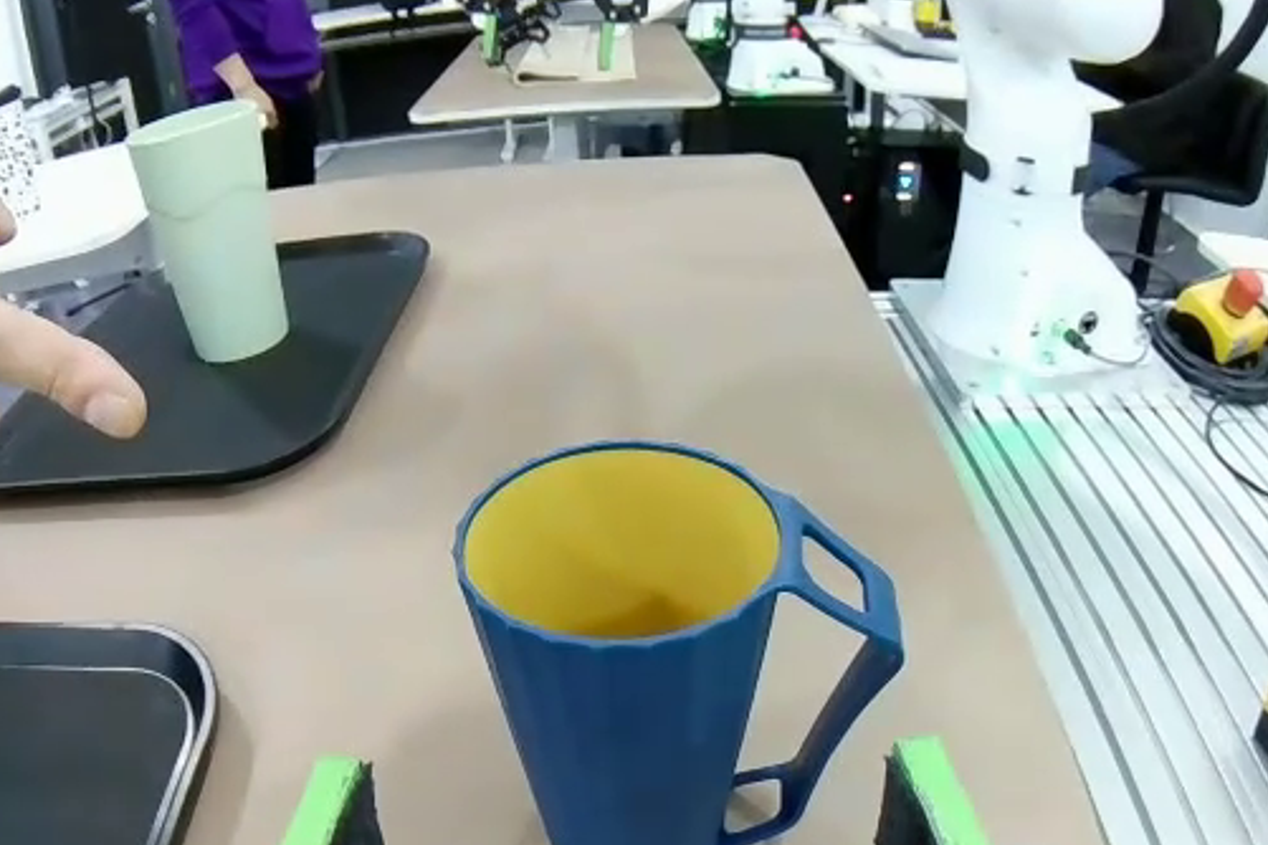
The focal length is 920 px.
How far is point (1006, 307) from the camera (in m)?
0.739
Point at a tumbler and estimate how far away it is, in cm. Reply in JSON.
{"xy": [213, 234], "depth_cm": 50.5}
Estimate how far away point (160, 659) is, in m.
0.334
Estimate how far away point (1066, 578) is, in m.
0.571
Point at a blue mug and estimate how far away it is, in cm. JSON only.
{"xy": [656, 659], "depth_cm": 18.6}
